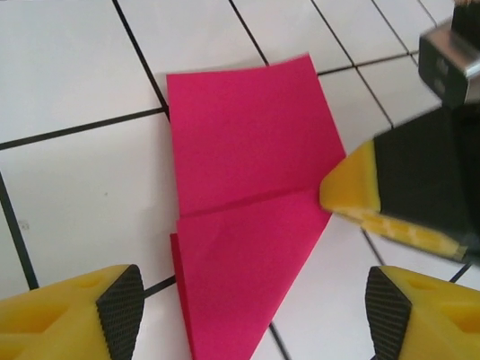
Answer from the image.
Operator: How far away is the paper seen at (256, 141) from the hand's fingertips? (Unit: inches) Answer in JSON.
Robot: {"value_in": 6.1}
